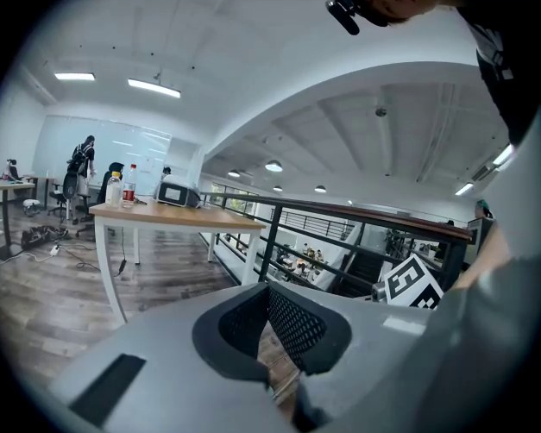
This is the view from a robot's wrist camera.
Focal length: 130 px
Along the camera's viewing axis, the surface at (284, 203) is 3.7 feet out.
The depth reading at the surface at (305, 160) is 18.1 feet.
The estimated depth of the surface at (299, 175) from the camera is 23.5 feet.
